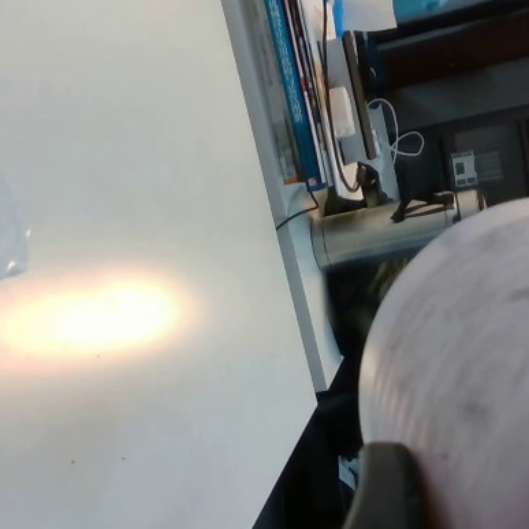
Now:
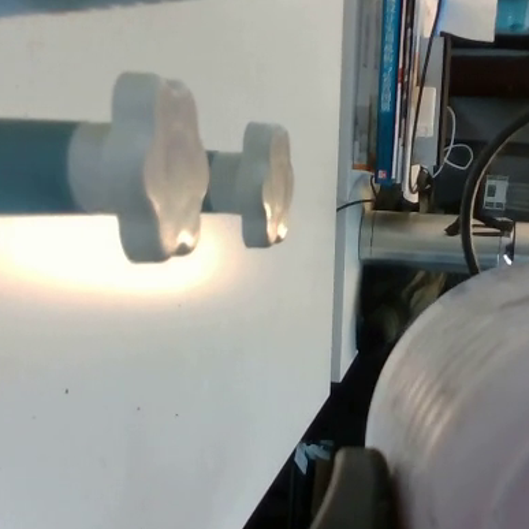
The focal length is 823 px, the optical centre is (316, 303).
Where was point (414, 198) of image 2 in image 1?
[358, 196]
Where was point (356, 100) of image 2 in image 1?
[270, 118]
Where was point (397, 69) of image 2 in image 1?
[299, 78]
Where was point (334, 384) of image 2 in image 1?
[321, 393]
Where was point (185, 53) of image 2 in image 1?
[39, 122]
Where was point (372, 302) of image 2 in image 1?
[344, 306]
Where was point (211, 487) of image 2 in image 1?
[187, 521]
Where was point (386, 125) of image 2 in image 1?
[303, 134]
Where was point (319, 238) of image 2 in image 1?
[261, 258]
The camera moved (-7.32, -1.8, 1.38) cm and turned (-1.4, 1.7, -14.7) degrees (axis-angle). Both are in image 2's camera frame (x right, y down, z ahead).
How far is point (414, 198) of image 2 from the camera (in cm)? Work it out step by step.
In image 1: (358, 196)
Lens distortion: small
With the camera's turn undone = (358, 196) rotated by (1.4, -1.7, 14.7) degrees = (362, 187)
Shift in x = 362 − 414 = -52 px
Pixels from centre = 362 − 316 = 46 px
Depth = (focal length × move right − pixels from centre × move ahead) / shift = (823 × (-7.32) − 46 × 1.38) / (-52) = (-6024.36 − 63.48) / (-52) = -6087.84 / (-52) = 117.1 cm
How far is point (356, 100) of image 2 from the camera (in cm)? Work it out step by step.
In image 1: (270, 118)
Lens distortion: small
With the camera's turn undone = (270, 118) rotated by (1.4, -1.7, 14.7) degrees = (297, 88)
Shift in x = 297 − 356 = -59 px
Pixels from centre = 297 − 316 = -19 px
Depth = (focal length × move right − pixels from centre × move ahead) / shift = (823 × (-7.32) − (-19) × 1.38) / (-59) = (-6024.36 − (-26.22)) / (-59) = -5998.14 / (-59) = 101.7 cm
